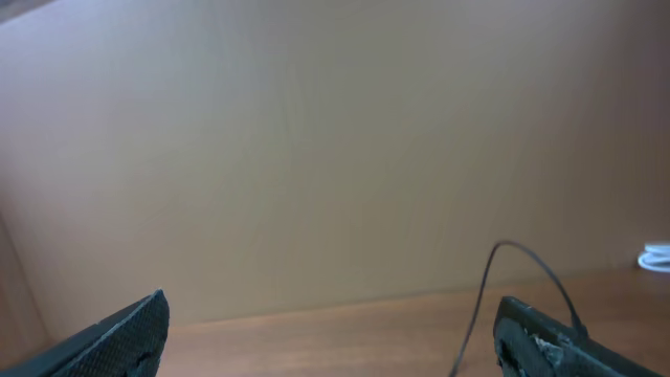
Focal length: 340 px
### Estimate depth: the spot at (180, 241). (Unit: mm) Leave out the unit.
742

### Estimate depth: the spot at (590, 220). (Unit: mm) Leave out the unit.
551

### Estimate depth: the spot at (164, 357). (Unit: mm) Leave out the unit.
653

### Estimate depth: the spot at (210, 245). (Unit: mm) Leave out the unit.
726

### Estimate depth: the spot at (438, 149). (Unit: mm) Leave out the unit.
585

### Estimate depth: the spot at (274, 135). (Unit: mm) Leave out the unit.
646

